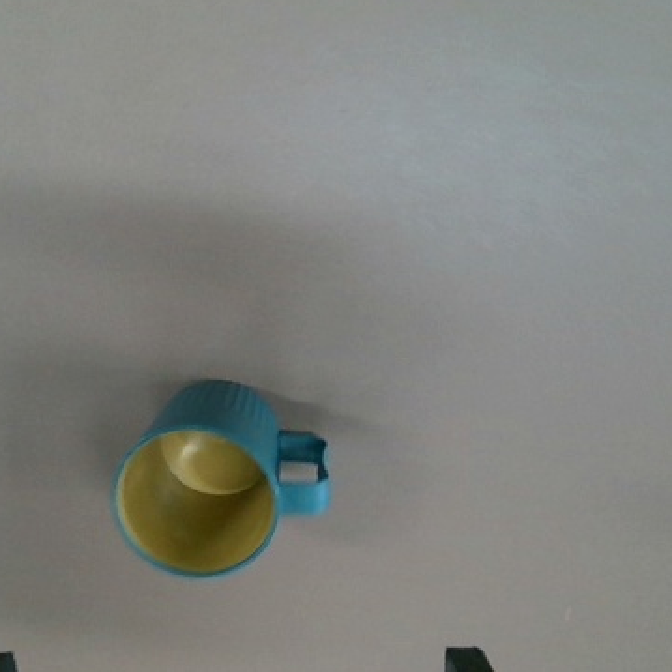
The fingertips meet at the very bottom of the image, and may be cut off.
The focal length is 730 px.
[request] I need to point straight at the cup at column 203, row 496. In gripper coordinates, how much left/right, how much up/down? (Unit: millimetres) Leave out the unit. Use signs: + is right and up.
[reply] (-34, -34)
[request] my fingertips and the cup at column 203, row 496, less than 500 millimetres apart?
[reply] yes
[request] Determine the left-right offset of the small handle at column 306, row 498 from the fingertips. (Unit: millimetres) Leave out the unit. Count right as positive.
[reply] 26
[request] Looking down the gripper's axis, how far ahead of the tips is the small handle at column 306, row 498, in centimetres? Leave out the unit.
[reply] 20.5
